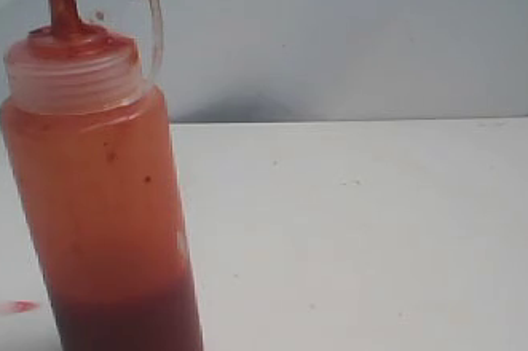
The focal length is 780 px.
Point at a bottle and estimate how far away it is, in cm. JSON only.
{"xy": [109, 200], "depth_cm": 33.7}
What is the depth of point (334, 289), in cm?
48.2
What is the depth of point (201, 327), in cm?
44.9
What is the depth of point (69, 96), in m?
0.314
